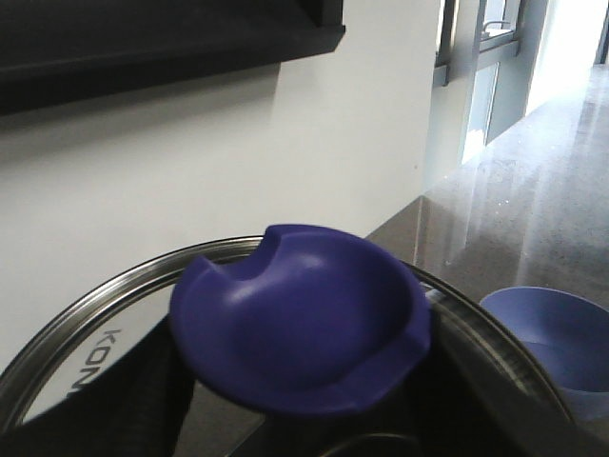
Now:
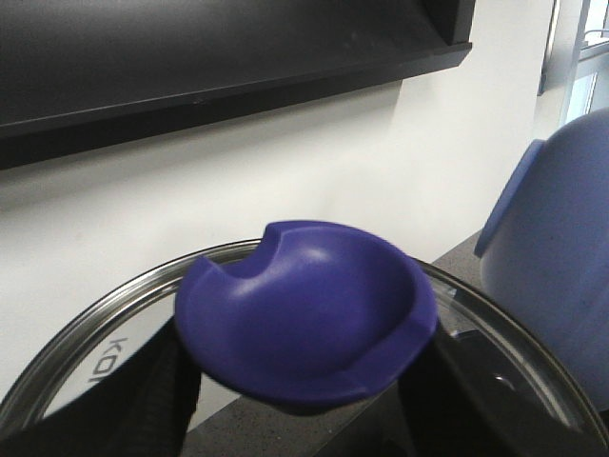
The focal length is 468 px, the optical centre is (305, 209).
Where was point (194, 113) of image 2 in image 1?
out of view
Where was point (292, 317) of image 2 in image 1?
moved
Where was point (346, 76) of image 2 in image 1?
[187, 59]
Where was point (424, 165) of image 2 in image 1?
[315, 160]
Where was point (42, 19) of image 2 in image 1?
out of view
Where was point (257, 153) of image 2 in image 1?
[93, 154]
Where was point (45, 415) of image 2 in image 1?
on the gripper
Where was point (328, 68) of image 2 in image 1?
[160, 48]
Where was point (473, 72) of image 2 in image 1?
[361, 60]
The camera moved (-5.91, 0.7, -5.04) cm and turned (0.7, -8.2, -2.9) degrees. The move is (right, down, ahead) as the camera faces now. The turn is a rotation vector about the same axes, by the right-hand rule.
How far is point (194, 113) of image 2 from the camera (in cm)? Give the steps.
In image 1: out of view, so can't triangulate
Depth by eye ≈ 28.2 cm
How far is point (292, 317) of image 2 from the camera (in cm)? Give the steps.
In image 1: it moved, so can't triangulate
Depth by eye ≈ 11.2 cm
